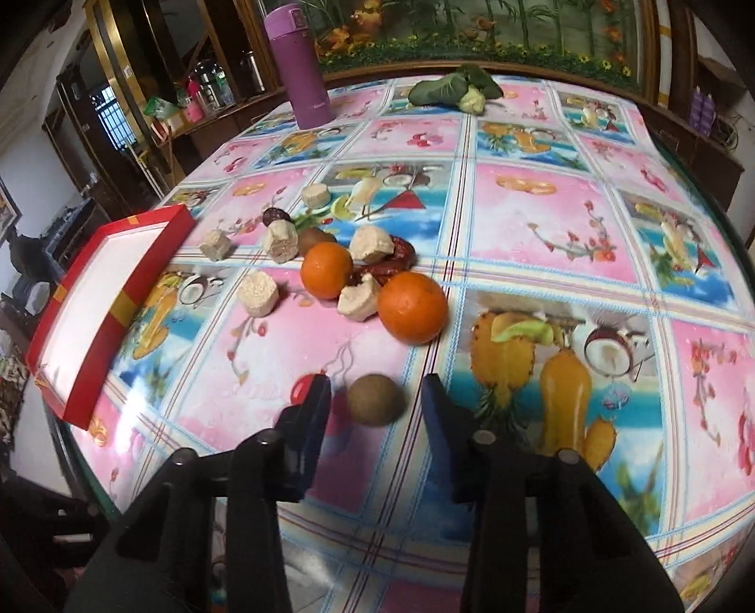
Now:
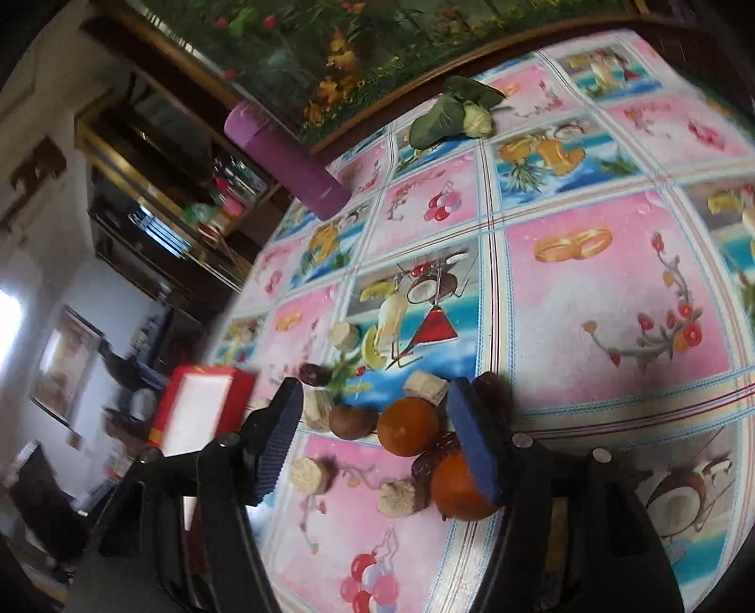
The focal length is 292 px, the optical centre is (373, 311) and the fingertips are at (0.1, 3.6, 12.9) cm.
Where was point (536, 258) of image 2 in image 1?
[496, 183]
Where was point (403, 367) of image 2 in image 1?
[372, 221]
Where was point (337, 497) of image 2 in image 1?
[283, 317]
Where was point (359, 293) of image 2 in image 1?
[334, 173]
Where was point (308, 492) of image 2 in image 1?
[251, 312]
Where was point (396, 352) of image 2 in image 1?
[366, 211]
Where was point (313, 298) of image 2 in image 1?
[281, 174]
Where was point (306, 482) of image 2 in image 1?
[256, 295]
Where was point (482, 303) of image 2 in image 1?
[449, 195]
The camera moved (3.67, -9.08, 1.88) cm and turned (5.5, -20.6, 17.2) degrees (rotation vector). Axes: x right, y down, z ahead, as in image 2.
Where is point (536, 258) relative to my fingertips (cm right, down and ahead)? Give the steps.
Match in image 1: (496, 183)
Lens distortion: too large to triangulate
Depth by eye ≈ 15.9 cm
Right of the camera ≈ 10.1 cm
Down from the camera ≈ -3.3 cm
From the fingertips = (right, down, depth) − fingertips = (10.1, -3.3, 15.9) − (0.1, 3.6, 12.9) = (10.0, -6.9, 3.0) cm
Between the fingers? no
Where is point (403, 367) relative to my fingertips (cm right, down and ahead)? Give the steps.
Match in image 1: (372, 221)
Lens distortion: small
Corrected for the turn = (372, 221) rotated by (-5.5, 20.6, -17.2) degrees = (455, 236)
Shift in y = 236 − 367 = -131 px
Pixels from centre = 236 − 311 = -75 px
Depth = (focal length × move down − pixels from centre × move ahead) / shift = (292 × (-9.08) − (-75) × 1.88) / (-131) = (-2651.36 − (-141)) / (-131) = -2510.36 / (-131) = 19.2 cm
Right of the camera = (x − centre x) × depth / focal length = (403 − 373) × 19.2 / 292 = 2.0 cm
Down from the camera = (y − centre y) × depth / focal length = (367 − 311) × 19.2 / 292 = 3.7 cm
From the fingertips = (right, down, depth) − fingertips = (2.0, 3.7, 19.2) − (0.1, 3.6, 12.9) = (1.9, 0.1, 6.3) cm
Between the fingers? no
